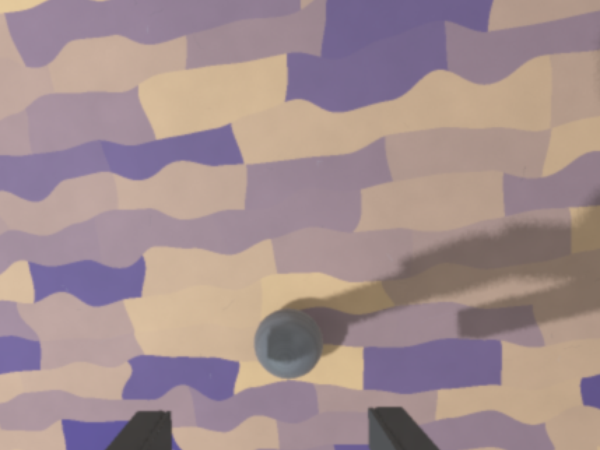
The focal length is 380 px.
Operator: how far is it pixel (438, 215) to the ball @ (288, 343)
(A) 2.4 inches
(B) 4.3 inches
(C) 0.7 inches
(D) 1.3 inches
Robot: (B)
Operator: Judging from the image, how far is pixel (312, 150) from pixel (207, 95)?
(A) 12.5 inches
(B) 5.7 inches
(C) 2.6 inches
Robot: (C)
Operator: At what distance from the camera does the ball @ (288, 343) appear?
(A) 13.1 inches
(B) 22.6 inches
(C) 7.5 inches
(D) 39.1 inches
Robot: (C)
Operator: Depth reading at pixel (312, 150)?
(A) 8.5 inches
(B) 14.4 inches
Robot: (A)
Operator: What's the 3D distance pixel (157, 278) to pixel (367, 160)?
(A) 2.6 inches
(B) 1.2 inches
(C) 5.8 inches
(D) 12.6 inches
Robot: (C)
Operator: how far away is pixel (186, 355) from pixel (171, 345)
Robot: 0.5 inches
